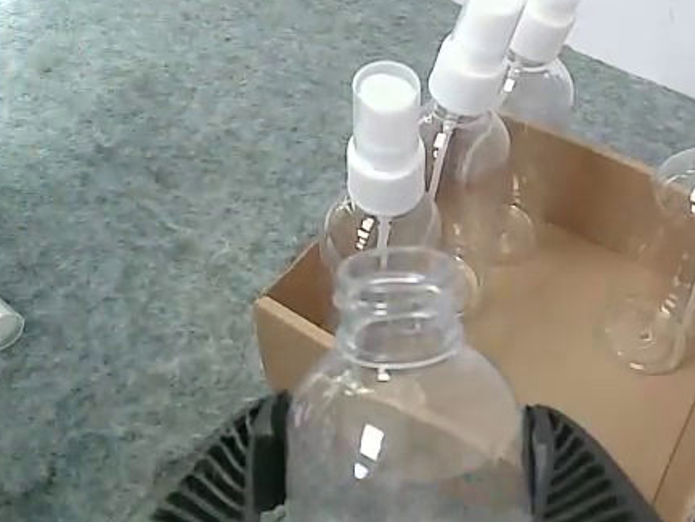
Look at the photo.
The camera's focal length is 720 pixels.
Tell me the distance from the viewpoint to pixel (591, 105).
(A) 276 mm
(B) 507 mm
B
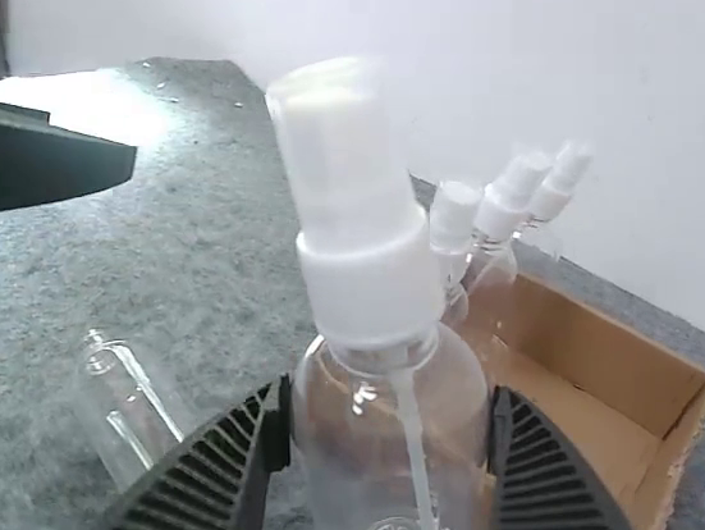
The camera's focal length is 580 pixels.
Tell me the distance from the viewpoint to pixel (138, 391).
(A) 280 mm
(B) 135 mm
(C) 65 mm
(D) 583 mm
A
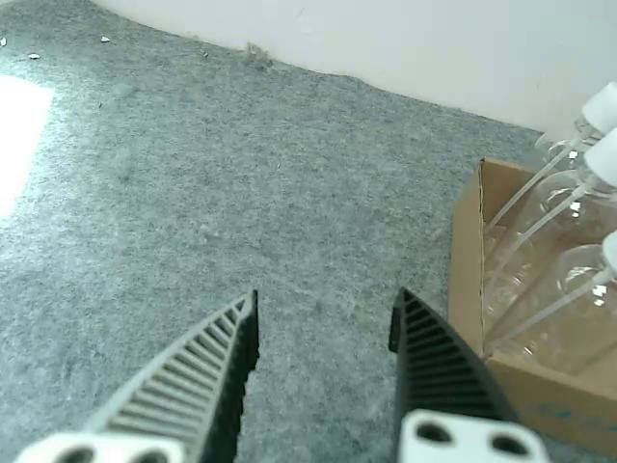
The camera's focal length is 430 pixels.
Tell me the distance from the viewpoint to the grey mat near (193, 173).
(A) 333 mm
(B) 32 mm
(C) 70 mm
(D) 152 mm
A
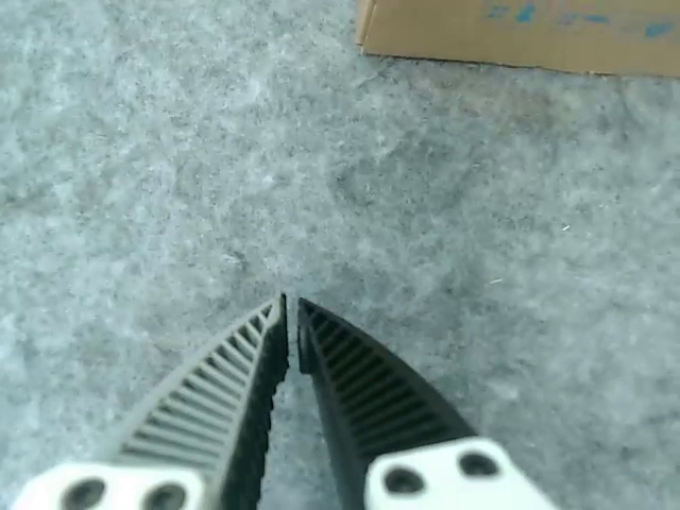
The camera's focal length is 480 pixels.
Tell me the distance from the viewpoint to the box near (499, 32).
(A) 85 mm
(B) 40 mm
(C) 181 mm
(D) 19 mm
C
